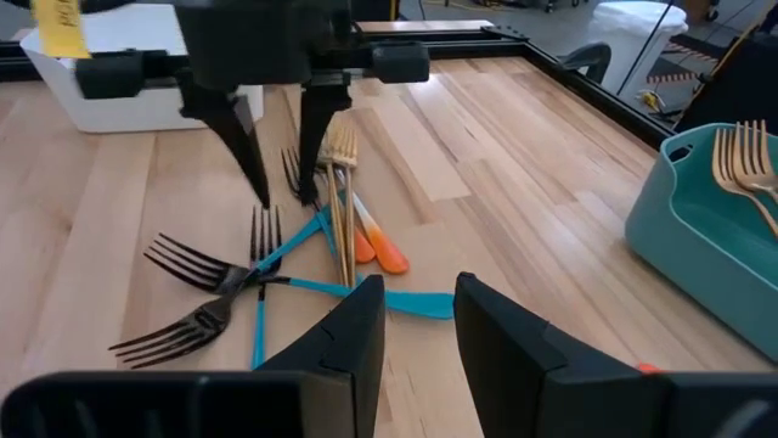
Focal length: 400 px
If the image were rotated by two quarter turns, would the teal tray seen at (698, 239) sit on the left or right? left
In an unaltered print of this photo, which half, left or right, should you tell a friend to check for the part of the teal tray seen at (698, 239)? right
